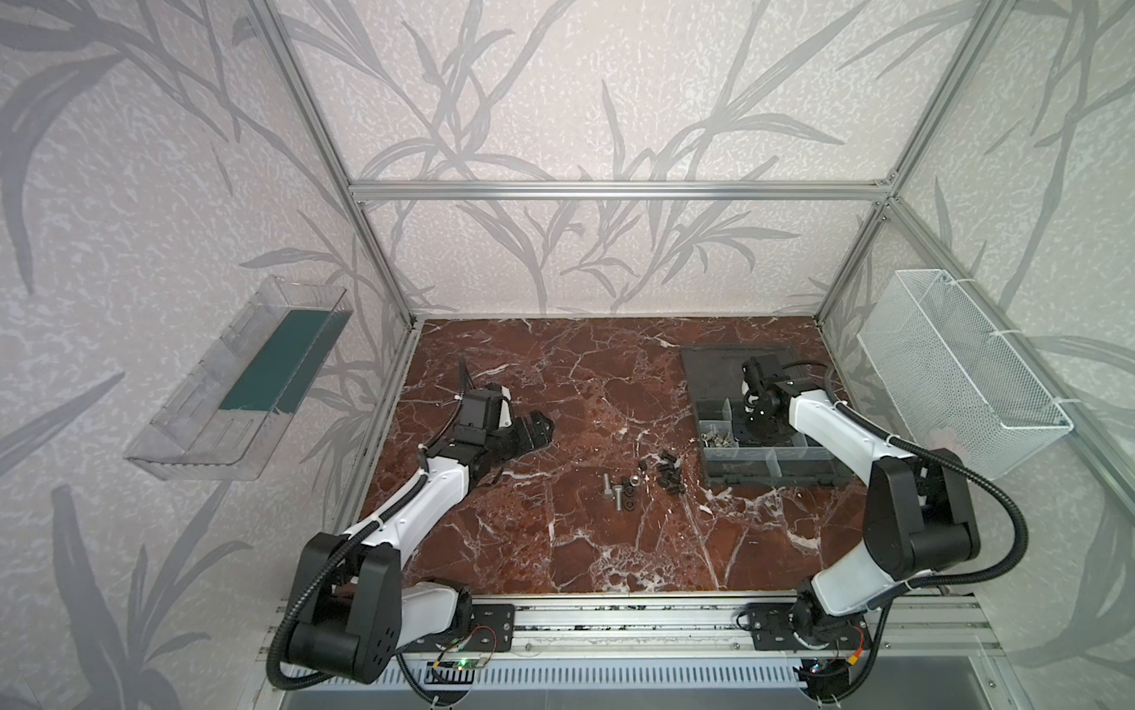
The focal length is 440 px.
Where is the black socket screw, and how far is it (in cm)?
(670, 473), 93.2 cm
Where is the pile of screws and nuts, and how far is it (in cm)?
(623, 498), 89.4 cm
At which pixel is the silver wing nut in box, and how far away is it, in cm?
(713, 438), 96.4 cm
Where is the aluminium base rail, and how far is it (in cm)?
(591, 620), 77.4 cm
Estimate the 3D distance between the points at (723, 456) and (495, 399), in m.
0.527
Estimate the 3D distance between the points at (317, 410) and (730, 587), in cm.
88.5
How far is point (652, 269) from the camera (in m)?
1.164
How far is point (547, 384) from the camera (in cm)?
109.0
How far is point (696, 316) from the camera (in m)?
1.253
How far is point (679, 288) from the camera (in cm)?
121.3
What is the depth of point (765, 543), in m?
0.850
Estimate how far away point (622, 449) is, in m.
0.976
